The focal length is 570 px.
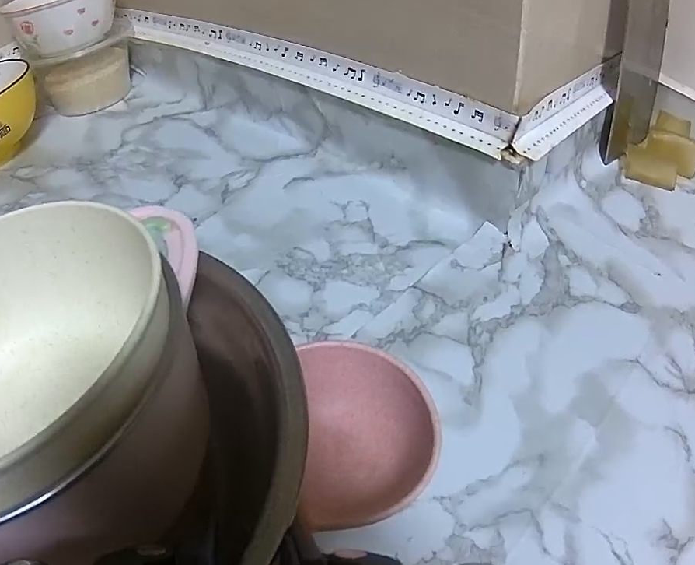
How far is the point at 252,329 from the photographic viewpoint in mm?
162

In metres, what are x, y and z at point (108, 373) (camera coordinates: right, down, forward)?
(-0.049, 0.018, 0.111)

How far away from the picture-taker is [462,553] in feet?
0.71

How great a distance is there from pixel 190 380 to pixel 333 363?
8.5 cm

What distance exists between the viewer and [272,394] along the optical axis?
0.484ft

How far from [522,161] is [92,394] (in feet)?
0.93

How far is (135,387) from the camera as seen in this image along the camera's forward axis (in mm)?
117

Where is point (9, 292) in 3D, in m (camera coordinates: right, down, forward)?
(-0.110, 0.000, 0.168)

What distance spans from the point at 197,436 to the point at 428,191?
0.915 ft

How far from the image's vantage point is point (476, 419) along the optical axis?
0.27 metres

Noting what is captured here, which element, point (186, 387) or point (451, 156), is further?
point (451, 156)

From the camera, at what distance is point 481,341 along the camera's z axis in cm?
30.0

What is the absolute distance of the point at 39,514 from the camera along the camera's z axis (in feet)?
0.33

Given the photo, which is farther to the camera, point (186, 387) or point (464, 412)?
point (464, 412)

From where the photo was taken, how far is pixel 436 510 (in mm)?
231

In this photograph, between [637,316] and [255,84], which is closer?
[637,316]

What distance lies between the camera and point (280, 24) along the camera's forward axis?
0.41 meters

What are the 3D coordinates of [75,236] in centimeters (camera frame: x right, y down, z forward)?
(-8.2, -1.6, 16.4)

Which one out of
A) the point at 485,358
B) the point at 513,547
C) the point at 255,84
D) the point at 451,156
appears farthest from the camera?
the point at 255,84

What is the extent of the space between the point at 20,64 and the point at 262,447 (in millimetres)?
492

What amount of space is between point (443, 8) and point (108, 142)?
30.3 centimetres

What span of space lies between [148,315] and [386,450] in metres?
0.10

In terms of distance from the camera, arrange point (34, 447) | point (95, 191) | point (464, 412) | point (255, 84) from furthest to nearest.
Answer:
point (255, 84) > point (95, 191) > point (464, 412) > point (34, 447)
